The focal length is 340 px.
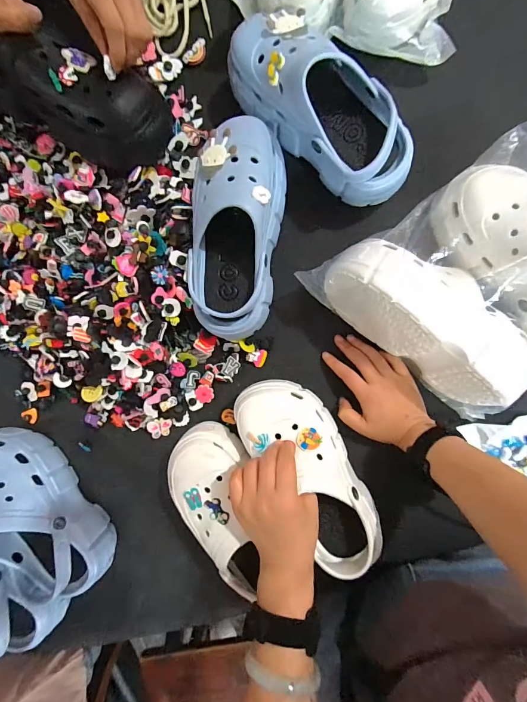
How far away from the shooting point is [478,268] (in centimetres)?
39.6

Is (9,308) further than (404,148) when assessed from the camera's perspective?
Yes

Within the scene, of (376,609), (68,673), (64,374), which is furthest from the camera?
(68,673)

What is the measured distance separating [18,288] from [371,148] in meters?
0.504

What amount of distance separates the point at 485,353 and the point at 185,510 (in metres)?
0.394

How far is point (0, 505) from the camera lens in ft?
1.397

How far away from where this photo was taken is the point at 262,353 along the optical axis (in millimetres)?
469

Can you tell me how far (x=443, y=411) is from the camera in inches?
17.51

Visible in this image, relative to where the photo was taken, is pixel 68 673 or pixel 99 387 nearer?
pixel 99 387

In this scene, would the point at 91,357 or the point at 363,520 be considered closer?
the point at 363,520

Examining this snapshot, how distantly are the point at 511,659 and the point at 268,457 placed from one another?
0.778ft

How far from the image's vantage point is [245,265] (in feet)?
1.379

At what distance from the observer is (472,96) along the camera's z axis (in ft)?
1.426

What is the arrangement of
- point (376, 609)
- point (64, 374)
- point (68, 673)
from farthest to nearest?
1. point (68, 673)
2. point (64, 374)
3. point (376, 609)

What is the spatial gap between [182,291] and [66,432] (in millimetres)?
289

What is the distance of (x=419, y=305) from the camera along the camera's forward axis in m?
0.350

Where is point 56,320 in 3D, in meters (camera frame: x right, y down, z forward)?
(-0.269, -0.039, 0.436)

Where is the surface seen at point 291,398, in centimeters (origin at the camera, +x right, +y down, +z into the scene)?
(3.4, 5.9, 41.6)

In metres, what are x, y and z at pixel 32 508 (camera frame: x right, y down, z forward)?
(-0.299, 0.204, 0.435)

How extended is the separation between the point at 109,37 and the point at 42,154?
0.207 metres

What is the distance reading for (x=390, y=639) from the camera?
0.330 m

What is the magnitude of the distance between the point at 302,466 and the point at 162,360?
23.6 centimetres

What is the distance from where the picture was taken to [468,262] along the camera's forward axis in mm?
402
